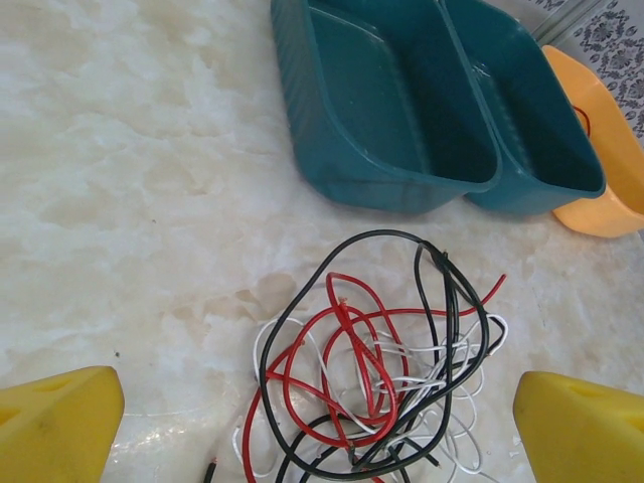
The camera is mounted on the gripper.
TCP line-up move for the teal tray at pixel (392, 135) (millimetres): right 67, then up 4
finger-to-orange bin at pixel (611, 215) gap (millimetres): 450
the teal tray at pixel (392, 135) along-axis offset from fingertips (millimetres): 294
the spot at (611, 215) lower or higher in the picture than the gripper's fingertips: higher
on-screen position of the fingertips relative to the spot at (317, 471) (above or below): above
